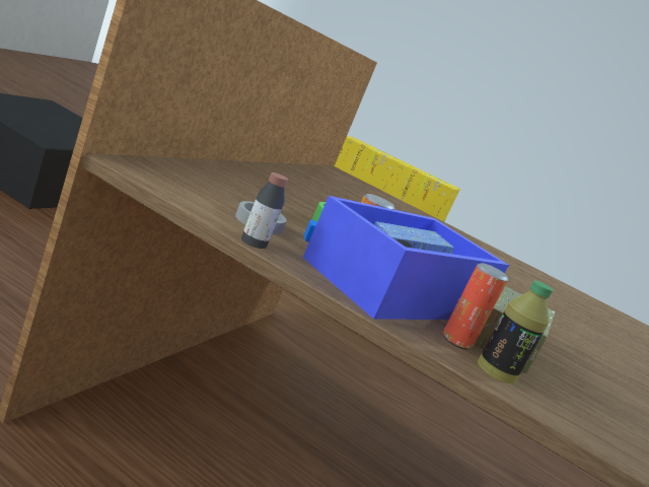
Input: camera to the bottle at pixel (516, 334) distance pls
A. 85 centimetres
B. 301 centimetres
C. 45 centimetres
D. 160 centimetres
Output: A
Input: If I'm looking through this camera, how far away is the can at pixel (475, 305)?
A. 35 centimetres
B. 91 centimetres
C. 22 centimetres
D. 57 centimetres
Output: B
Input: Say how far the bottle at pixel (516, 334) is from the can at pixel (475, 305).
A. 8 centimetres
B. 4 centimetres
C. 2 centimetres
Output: A
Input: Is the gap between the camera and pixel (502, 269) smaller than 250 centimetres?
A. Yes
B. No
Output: A
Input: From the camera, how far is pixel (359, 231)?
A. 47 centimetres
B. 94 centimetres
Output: B
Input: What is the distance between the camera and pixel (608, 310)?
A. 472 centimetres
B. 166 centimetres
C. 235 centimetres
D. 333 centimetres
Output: B
